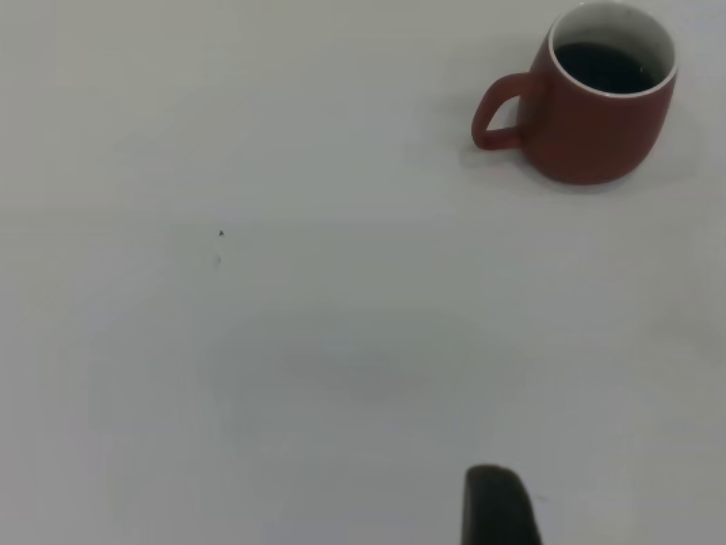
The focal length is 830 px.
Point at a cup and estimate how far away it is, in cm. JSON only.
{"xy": [591, 101], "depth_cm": 49.6}
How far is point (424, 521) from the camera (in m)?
0.47
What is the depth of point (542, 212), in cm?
55.6
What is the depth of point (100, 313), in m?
0.53
